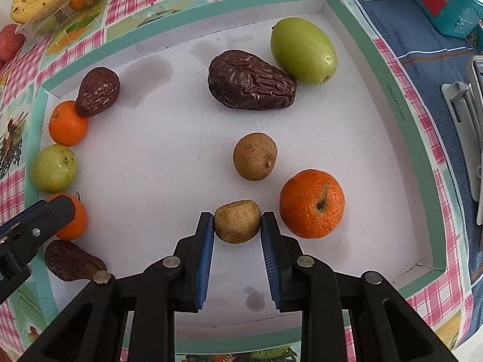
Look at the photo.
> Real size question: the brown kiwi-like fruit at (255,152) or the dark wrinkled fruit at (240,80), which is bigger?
The dark wrinkled fruit.
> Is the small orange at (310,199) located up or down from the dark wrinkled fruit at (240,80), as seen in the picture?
Down.
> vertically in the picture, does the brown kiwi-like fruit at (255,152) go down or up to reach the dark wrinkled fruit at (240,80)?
Up.
